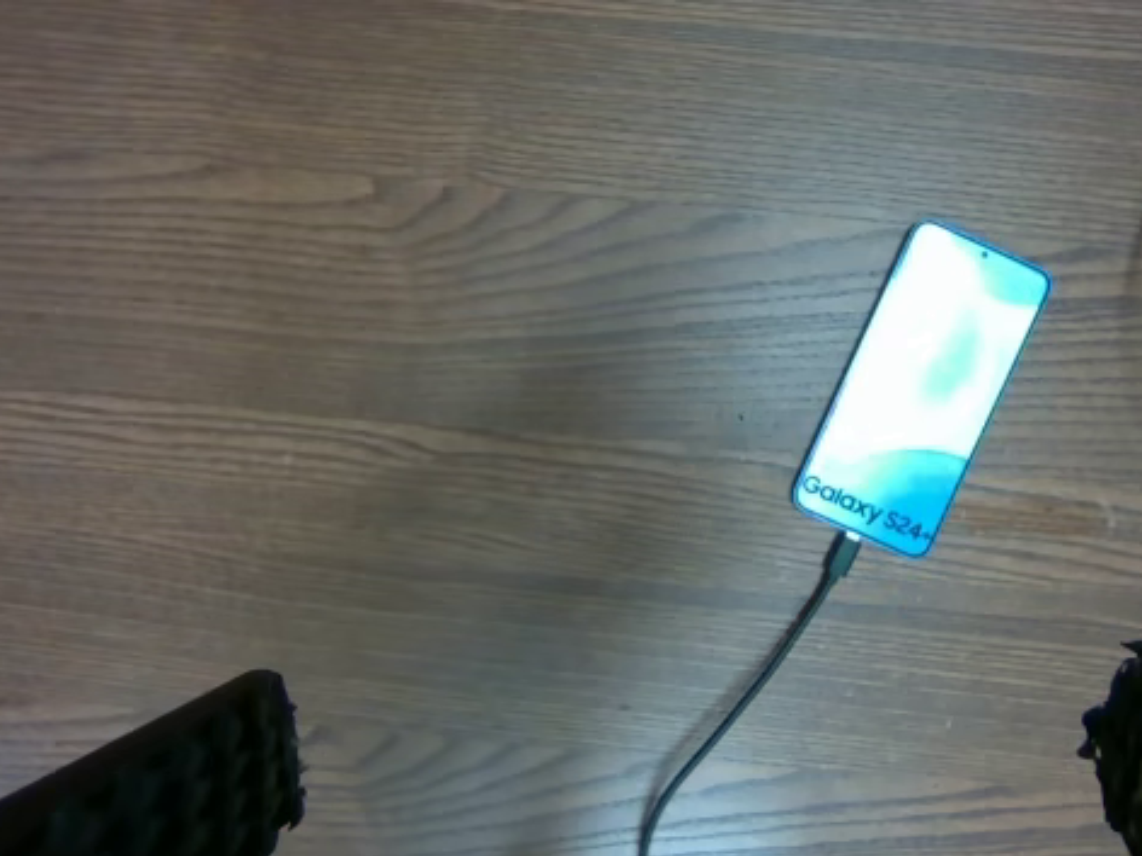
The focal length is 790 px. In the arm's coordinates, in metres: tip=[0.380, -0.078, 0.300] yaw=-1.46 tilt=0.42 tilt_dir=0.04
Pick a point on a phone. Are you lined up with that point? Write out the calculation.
Phone: pixel (947, 334)
Going straight down, the gripper lands at: (657, 483)
Gap right in the picture ≈ 0.143 m
Gap up in the picture ≈ 0.076 m
Picture right, in the arm's axes = (cos(yaw), sin(yaw)) = (cos(-1.46), sin(-1.46)) = (0.111, -0.994)
Picture up, in the arm's axes = (-sin(yaw), cos(yaw)) = (0.994, 0.111)
Move = gap right × picture right + gap up × picture up = 0.143 × (0.111, -0.994) + 0.076 × (0.994, 0.111) = (0.091, -0.134) m
Goal = tip + move = (0.380, -0.078) + (0.091, -0.134) = (0.471, -0.212) m
Length of the move = √(0.091² + (-0.134)²) = 0.162 m
Lined up (within 0.02 m)? 0.162 ≥ 0.02, so no
